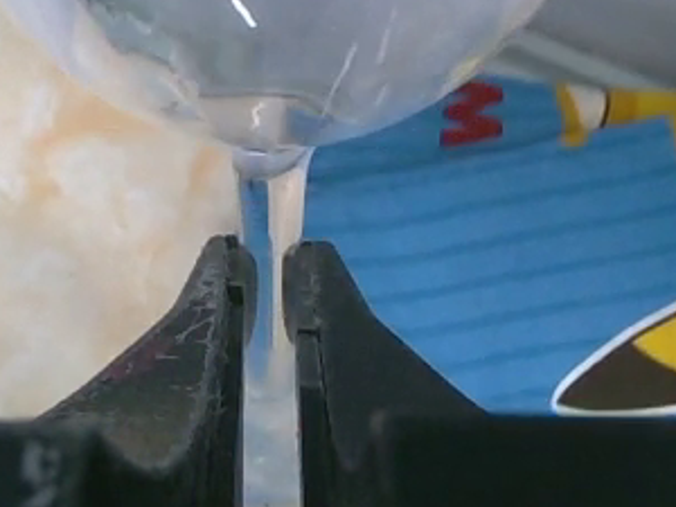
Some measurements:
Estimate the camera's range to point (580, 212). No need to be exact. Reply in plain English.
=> Close to 0.27 m.
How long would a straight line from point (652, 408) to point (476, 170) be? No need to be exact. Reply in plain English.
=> Just about 0.09 m.
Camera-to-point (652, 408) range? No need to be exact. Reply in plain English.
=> 0.26 m from the camera.
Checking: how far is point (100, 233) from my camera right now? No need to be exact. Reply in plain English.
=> About 0.30 m.
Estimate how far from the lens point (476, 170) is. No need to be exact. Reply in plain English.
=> That's 0.28 m.
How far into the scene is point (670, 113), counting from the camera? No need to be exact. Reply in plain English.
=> Roughly 0.27 m.
